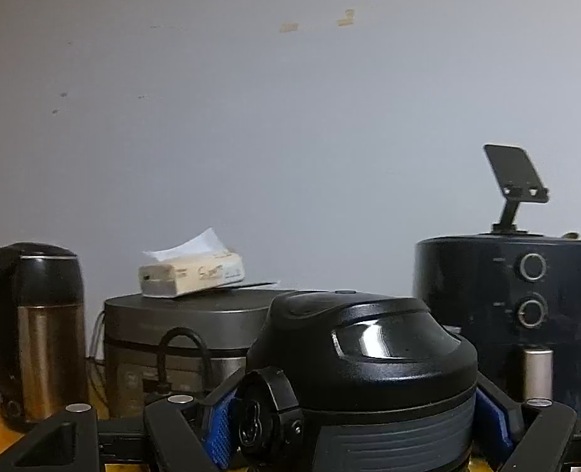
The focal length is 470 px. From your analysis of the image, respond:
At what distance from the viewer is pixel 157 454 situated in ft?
0.258

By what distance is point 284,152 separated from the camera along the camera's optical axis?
1.036 m

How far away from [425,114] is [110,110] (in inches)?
30.75

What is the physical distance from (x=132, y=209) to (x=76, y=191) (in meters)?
0.187

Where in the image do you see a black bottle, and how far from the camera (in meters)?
(361, 386), 0.097 meters

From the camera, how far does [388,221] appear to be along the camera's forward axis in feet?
3.235

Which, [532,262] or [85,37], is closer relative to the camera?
[532,262]

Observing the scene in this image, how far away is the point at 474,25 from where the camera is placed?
97.7cm

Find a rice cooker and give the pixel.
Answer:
(177,346)

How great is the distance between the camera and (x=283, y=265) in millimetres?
1020

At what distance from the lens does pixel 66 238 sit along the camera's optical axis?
3.688ft

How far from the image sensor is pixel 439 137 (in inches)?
38.49

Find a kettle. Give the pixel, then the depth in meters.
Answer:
[31,330], 0.583 meters

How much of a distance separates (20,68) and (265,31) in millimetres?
783

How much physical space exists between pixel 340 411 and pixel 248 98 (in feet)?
3.390

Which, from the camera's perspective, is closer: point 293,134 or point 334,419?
point 334,419

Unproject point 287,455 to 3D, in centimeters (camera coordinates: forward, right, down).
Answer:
(9.9, -0.2, 5.0)

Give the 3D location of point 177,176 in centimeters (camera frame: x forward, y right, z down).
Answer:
(107.8, -26.8, -14.2)

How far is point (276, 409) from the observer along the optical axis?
0.099 meters
